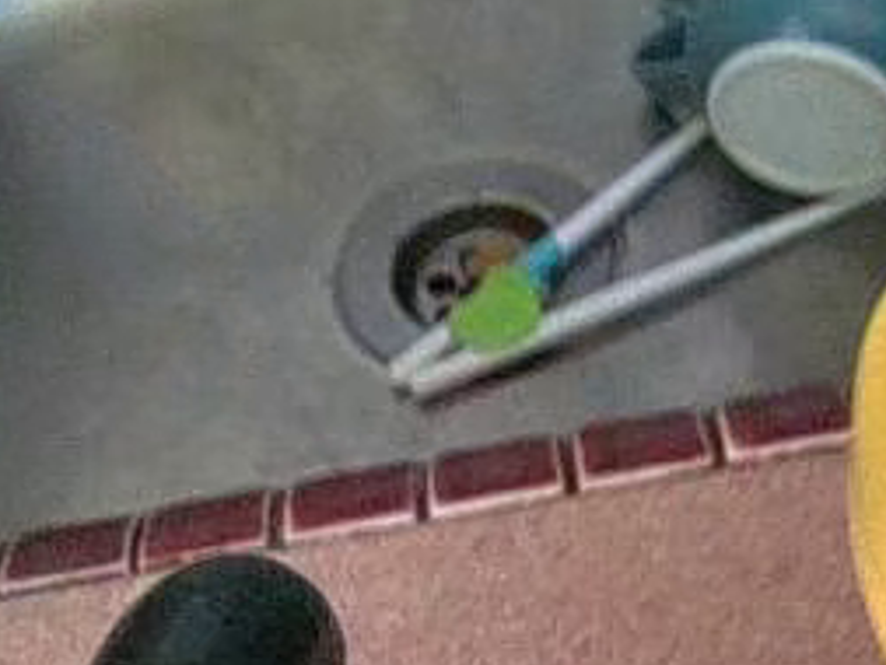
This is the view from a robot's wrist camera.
[request] What's your best estimate of how long the drain seen at (439, 229) is? Answer in cm. Roughly is fine. Say it as you would aloud.
[reply] seven centimetres
[request] Tell me: the drain seen at (439, 229) or the blue mug, which is nearer the camera?
[reply] the blue mug
